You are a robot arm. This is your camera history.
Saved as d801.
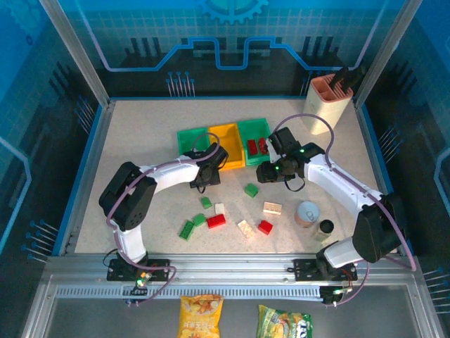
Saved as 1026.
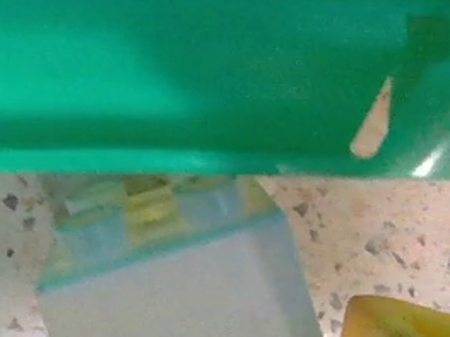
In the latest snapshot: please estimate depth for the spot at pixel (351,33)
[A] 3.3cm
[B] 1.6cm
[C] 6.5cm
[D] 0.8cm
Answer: C
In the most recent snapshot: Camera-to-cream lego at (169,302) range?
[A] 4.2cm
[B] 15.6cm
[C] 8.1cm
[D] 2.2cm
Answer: C
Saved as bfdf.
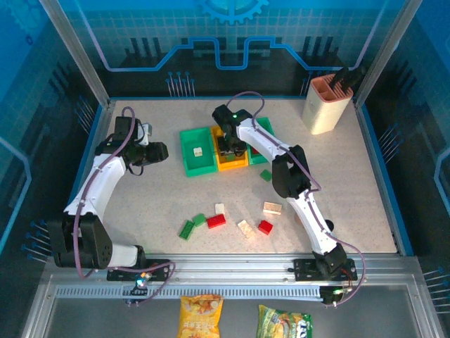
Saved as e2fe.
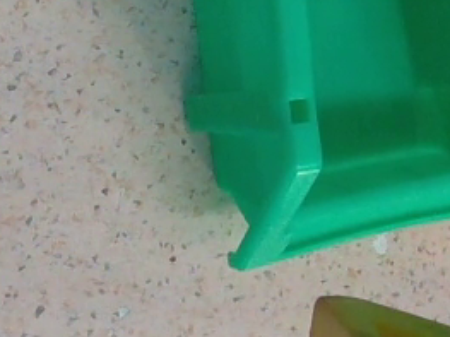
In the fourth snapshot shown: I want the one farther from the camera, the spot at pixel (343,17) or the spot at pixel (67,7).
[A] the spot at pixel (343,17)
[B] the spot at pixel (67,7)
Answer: A
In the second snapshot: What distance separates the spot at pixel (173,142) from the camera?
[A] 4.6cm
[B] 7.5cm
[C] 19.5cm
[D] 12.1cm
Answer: B
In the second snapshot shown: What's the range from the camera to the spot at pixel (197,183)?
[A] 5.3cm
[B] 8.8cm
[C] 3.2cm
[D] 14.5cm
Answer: B
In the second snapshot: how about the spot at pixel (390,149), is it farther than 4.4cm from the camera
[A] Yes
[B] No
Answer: A
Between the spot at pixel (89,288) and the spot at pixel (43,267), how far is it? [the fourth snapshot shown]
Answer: 1.9cm
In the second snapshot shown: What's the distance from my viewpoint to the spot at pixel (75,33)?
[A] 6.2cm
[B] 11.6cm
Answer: A
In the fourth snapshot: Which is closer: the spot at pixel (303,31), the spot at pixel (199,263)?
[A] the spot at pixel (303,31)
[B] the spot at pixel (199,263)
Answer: A
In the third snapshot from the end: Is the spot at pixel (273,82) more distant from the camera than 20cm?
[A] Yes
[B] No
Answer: B
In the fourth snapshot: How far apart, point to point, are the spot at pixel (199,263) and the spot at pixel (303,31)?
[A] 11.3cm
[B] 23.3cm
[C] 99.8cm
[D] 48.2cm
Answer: A
